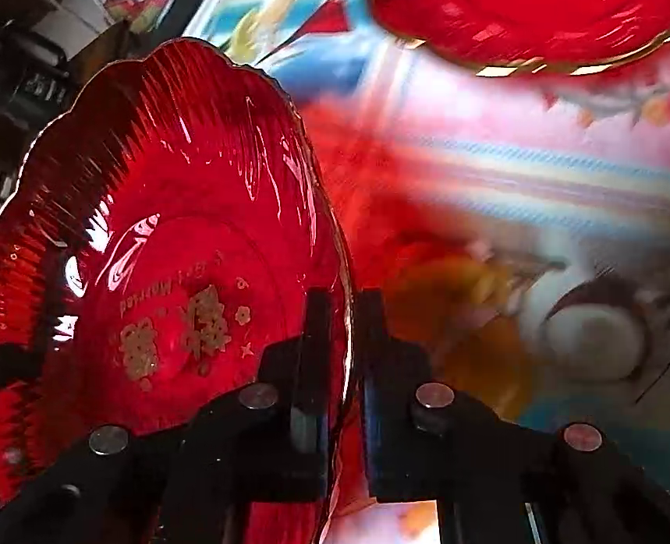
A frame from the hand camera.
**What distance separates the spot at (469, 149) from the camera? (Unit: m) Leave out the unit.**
0.147

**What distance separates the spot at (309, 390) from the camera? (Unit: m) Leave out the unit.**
0.085

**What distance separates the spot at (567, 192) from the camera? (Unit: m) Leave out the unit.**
0.128

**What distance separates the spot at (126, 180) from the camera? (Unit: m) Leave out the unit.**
0.193

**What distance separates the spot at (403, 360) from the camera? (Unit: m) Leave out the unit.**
0.094

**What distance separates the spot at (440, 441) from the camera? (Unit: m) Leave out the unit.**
0.077

